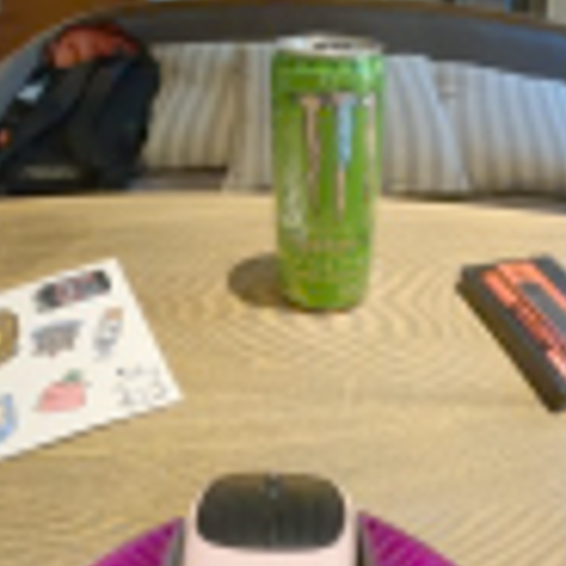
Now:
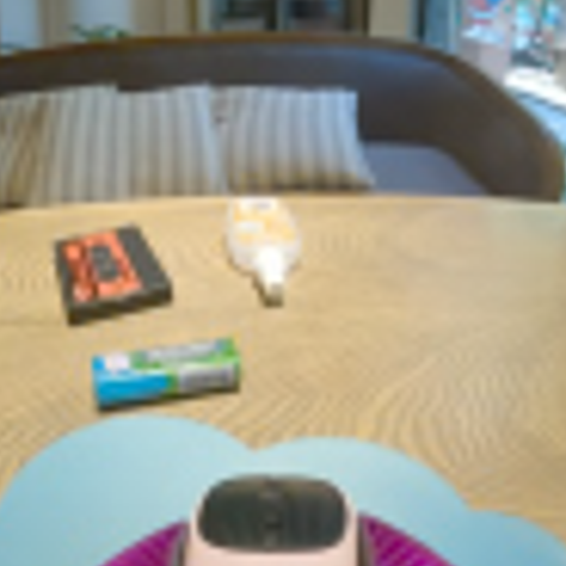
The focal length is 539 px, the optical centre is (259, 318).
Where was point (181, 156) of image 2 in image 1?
[415, 134]
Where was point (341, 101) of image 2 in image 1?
[564, 94]
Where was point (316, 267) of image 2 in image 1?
out of view
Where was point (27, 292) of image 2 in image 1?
[450, 340]
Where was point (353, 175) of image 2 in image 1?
out of view
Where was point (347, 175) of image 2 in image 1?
out of view
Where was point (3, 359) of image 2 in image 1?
[485, 465]
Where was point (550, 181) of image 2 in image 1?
out of view
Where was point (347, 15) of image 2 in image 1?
out of view
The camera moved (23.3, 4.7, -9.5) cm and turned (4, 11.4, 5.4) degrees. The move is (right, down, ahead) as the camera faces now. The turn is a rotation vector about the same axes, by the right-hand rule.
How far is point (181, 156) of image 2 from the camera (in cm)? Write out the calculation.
In image 1: (415, 134)
Lens distortion: too large to triangulate
Estimated depth ~ 110.2 cm
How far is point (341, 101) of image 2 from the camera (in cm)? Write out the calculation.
In image 1: (564, 94)
Lens distortion: too large to triangulate
Estimated depth ~ 126.7 cm
